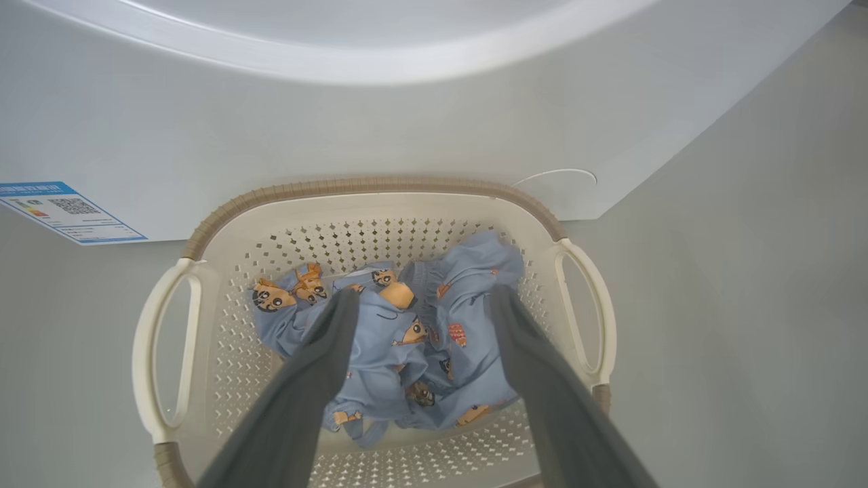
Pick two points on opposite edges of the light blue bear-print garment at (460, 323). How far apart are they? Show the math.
Actual span ≈ 13.7 cm
Opposite edges: (459, 418), (461, 242)
Span in the image = sqrt((461 - 459)^2 + (418 - 242)^2) = 176 px
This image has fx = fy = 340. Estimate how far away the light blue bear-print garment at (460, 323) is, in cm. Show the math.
Distance = focal length * actual span / span in the image = 340 * 13.7 / 176 = 26.5 cm
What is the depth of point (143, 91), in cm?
17.3
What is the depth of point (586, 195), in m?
0.36
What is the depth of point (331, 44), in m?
0.18
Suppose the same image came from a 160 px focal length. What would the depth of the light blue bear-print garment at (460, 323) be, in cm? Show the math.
Distance = focal length * actual span / span in the image = 160 * 13.7 / 176 = 12.5 cm
